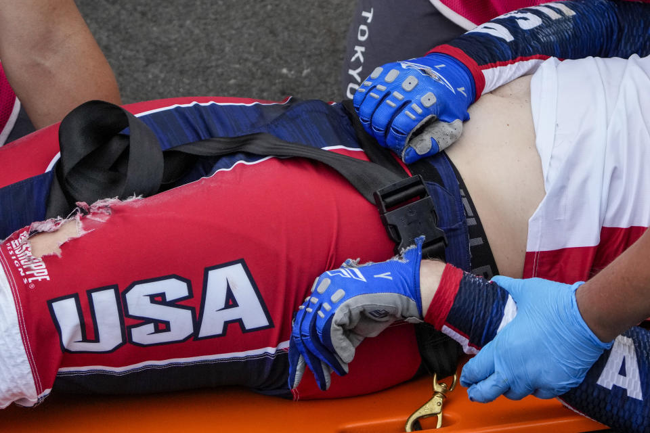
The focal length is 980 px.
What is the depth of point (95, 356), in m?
1.088
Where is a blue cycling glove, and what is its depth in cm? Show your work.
Position in the image: (351, 313)
Endpoints: (289, 366), (423, 239)
Size in the image = √((423 − 289)² + (366 − 239)²) = 185 px
Physical size ≈ 20.9 cm
Depth = focal length × physical size ÷ size in the image = 980 × 20.9 ÷ 185 = 110.7 cm
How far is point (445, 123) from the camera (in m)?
1.213
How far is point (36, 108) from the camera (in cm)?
134.8
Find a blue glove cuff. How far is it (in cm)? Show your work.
Position in the image: (452, 68)
Endpoints: (425, 55), (475, 88)
Size in the image = √((475 − 425)² + (88 − 55)²) = 60 px
Physical size ≈ 7.8 cm
Depth = focal length × physical size ÷ size in the image = 980 × 7.8 ÷ 60 = 127.4 cm
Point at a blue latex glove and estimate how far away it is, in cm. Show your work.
Position in the image: (535, 346)
Endpoints: (479, 400), (581, 283)
Size in the image = √((581 − 479)² + (400 − 283)²) = 155 px
Physical size ≈ 17.1 cm
Depth = focal length × physical size ÷ size in the image = 980 × 17.1 ÷ 155 = 108.1 cm
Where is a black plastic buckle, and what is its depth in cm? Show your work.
Position in the image: (411, 216)
Endpoints: (391, 184), (442, 259)
Size in the image = √((442 − 391)² + (259 − 184)²) = 91 px
Physical size ≈ 10.6 cm
Depth = focal length × physical size ÷ size in the image = 980 × 10.6 ÷ 91 = 114.2 cm
